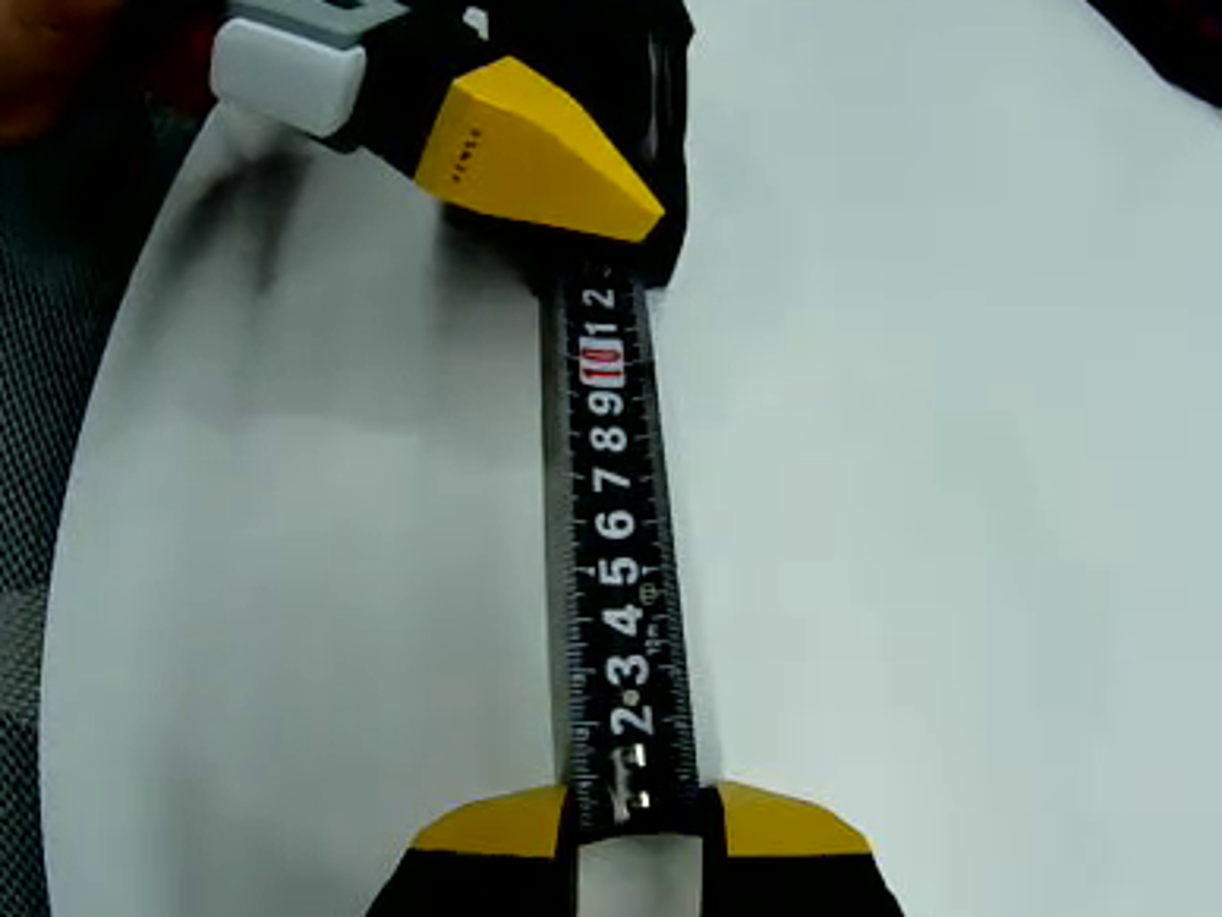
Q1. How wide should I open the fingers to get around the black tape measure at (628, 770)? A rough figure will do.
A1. 0.02 metres

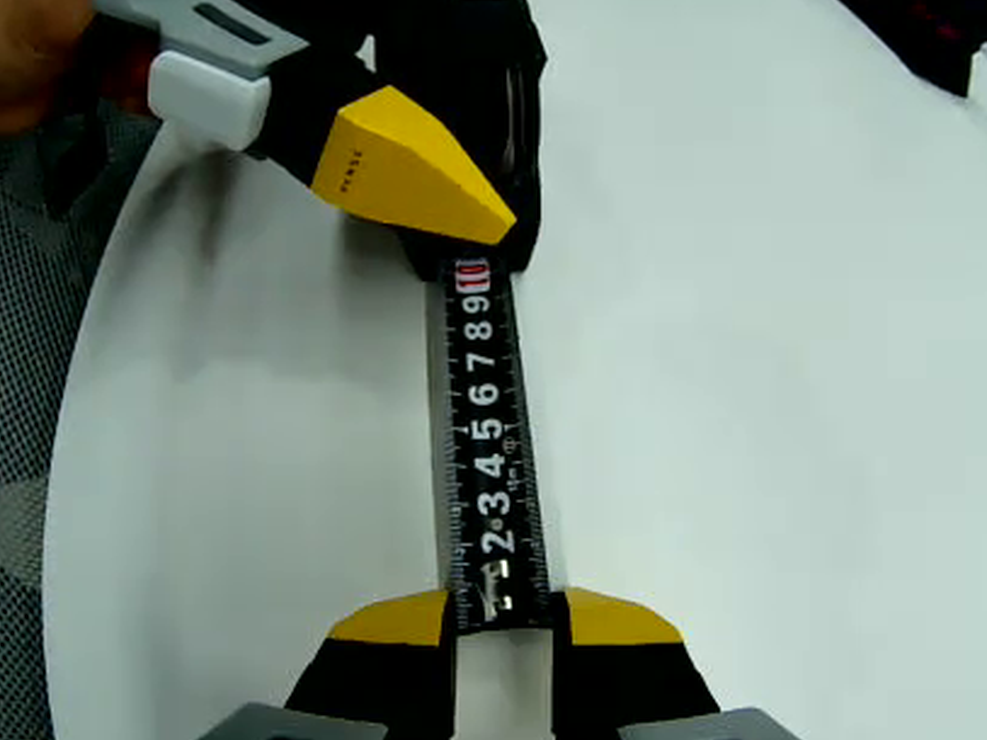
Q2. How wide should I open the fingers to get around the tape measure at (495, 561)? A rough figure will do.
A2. 0.02 metres

